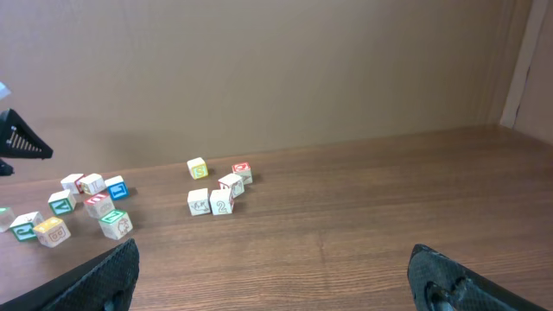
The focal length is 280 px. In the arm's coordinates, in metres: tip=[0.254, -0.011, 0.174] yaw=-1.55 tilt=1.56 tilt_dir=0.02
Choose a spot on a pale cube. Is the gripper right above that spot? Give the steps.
Pale cube: pixel (116, 224)
Going straight down, the gripper lands: below the image
Error right in the image ≈ -0.250 m
Error up in the image ≈ 0.253 m
Image right, in the arm's axes = (cos(yaw), sin(yaw)) = (cos(-1.55), sin(-1.55)) = (0.021, -1.000)
Image up, in the arm's axes = (-sin(yaw), cos(yaw)) = (1.000, 0.021)
Move = error right * image right + error up * image up = -0.250 * (0.021, -1.000) + 0.253 * (1.000, 0.021) = (0.248, 0.255) m
Goal = tip + move = (0.254, -0.011) + (0.248, 0.255) = (0.502, 0.244) m
Length of the move = sqrt(0.248^2 + 0.255^2) = 0.356 m
Lined up (within 0.02 m)? 0.356 >= 0.02, so no
